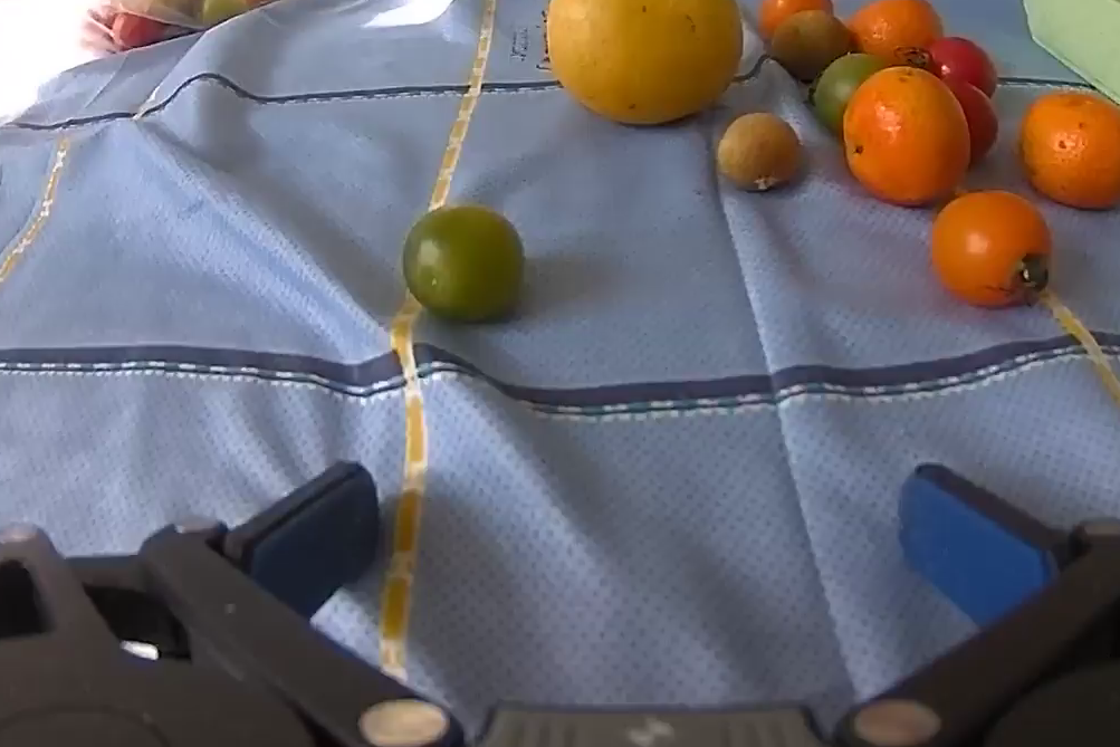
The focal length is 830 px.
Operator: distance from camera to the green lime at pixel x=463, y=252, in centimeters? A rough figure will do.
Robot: 18cm
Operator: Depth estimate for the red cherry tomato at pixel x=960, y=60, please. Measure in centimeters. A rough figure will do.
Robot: 27cm
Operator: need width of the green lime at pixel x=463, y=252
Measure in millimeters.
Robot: 28mm
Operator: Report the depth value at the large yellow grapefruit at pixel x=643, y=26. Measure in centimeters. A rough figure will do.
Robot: 24cm
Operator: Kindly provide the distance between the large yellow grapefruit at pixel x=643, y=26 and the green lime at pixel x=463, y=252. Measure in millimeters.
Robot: 100mm
